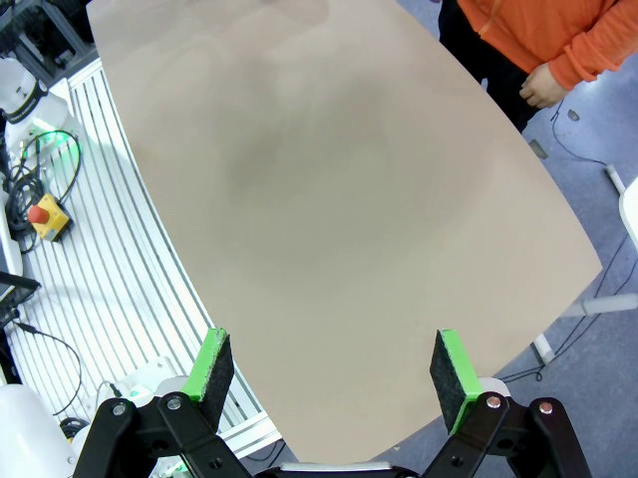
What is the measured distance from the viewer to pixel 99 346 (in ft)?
2.057

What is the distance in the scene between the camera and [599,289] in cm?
137.7

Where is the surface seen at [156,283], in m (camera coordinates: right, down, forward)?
(-0.322, 0.073, 0.653)

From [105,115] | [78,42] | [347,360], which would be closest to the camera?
[347,360]

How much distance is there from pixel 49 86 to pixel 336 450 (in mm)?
2367

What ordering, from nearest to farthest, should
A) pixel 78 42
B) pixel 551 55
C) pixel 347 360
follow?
1. pixel 347 360
2. pixel 551 55
3. pixel 78 42

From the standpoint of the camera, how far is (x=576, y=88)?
5.372 feet

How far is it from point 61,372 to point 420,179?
2.693ft

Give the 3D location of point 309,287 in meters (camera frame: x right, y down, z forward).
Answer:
(-0.016, 0.058, 0.505)

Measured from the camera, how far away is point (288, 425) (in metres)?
0.464

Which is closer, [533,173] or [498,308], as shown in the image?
[498,308]

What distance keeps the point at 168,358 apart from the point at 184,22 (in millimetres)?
686

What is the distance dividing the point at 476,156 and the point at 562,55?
35.9 centimetres

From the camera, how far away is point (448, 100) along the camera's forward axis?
1.871 ft

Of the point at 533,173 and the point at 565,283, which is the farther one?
the point at 533,173

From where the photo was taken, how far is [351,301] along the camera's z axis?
19.72 inches

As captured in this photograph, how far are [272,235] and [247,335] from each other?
0.148m

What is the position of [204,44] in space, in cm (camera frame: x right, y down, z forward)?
(-22.6, -39.4, 60.4)

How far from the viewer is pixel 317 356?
0.486 meters

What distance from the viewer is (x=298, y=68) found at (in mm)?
585

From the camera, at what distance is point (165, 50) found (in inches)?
23.80

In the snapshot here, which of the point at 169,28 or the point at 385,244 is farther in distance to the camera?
the point at 169,28

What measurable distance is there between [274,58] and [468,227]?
17.50 inches
